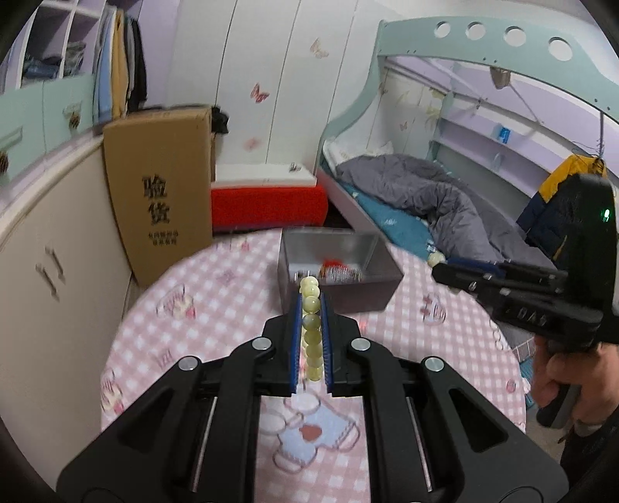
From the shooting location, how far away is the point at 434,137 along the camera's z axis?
189.4 cm

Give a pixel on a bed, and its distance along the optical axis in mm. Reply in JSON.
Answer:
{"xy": [426, 209], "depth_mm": 1195}

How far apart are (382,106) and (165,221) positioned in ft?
5.482

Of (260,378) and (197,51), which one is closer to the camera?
(260,378)

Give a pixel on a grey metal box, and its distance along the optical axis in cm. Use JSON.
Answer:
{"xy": [336, 267], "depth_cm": 35.8}

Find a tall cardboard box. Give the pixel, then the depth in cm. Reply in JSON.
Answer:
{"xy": [162, 186], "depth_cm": 78.5}

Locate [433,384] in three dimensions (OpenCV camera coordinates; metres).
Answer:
(0.035, 0.041, 0.052)

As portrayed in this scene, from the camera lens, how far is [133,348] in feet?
0.623

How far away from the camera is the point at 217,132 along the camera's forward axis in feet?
3.851

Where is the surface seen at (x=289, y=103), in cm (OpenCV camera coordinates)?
(-14.3, -90.0, 139.7)

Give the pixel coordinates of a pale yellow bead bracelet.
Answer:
[311,332]

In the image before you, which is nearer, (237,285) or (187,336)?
(187,336)

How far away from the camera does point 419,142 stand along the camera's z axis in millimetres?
1906

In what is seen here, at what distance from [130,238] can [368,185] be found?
4.202ft

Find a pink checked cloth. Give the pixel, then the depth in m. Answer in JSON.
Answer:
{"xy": [216, 293], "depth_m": 0.284}

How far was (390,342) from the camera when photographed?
0.882 ft

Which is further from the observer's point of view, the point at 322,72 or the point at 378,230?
the point at 322,72

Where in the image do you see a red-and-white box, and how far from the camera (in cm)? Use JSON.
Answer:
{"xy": [267, 197], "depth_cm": 137.9}

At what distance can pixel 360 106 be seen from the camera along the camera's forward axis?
1535 millimetres

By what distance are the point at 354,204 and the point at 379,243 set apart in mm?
998

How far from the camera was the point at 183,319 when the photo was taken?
242 millimetres

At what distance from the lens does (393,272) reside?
298mm

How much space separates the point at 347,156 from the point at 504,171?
1247mm
